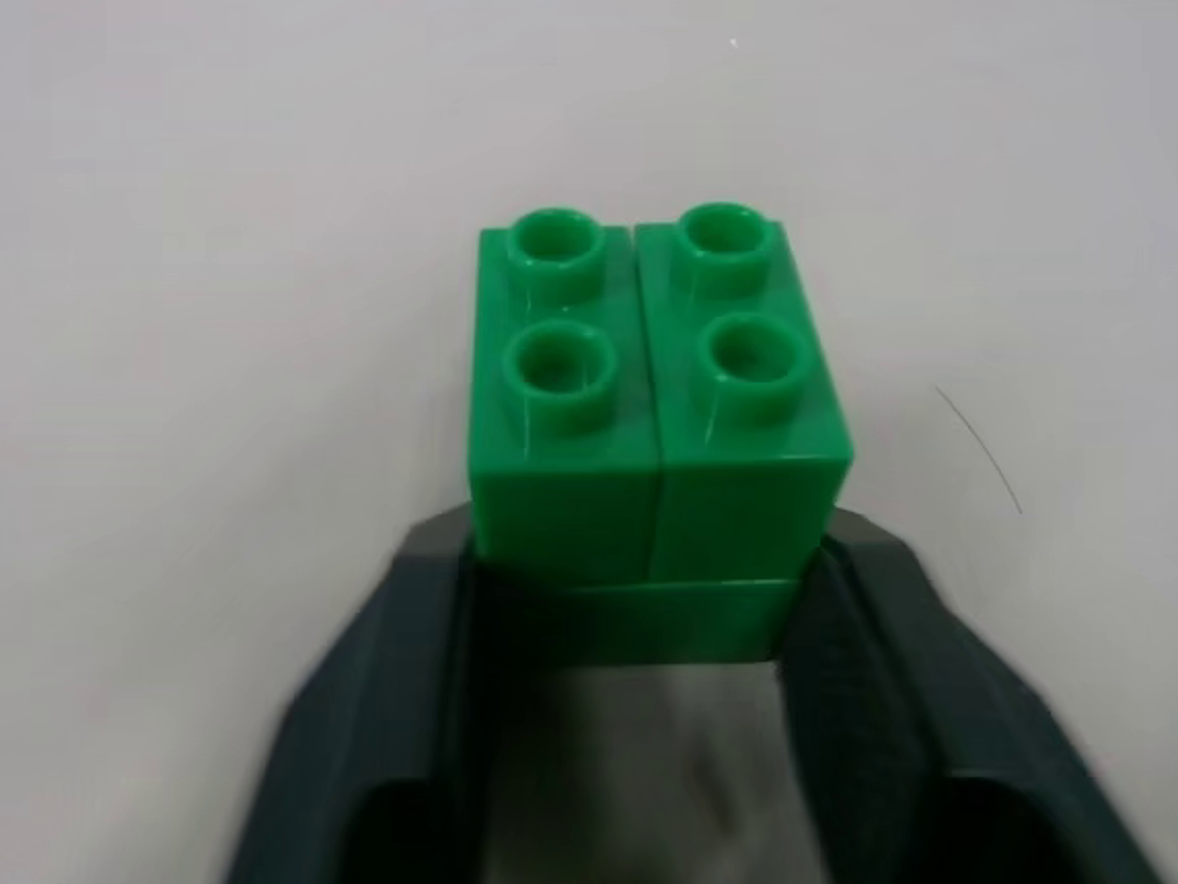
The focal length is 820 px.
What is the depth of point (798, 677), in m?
0.09
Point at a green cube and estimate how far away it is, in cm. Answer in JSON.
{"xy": [751, 424], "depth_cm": 7.1}
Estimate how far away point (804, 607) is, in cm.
8.5
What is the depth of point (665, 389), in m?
0.07
